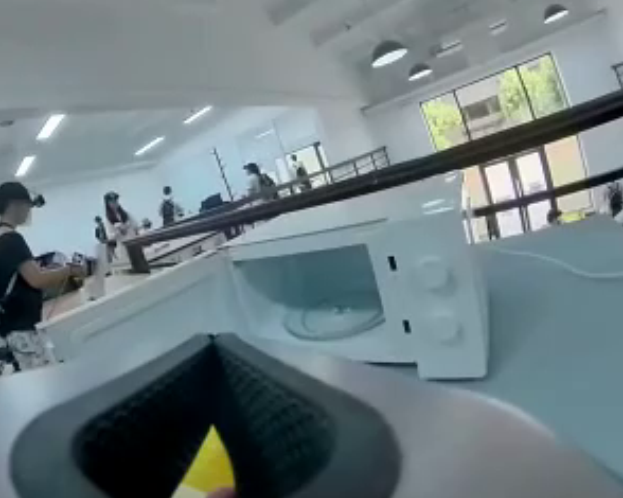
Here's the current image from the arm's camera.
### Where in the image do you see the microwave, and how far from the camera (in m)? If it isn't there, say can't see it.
x=352, y=278, 0.8 m

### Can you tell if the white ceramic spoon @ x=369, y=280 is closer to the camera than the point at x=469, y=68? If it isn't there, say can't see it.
can't see it

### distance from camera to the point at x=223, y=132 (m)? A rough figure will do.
~5.0 m

